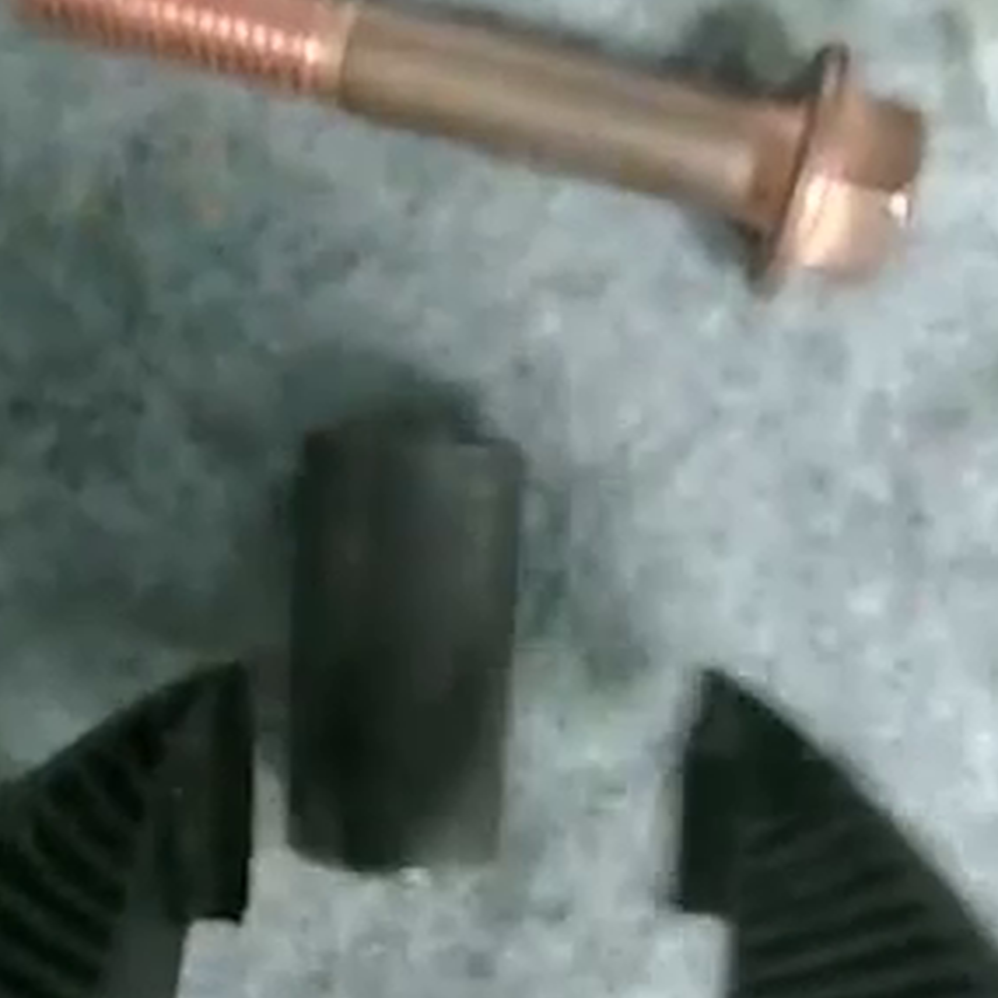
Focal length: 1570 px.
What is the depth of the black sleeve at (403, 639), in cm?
12.6
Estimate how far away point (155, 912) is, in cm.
10.4
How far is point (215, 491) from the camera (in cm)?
13.2
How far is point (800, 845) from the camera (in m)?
0.10
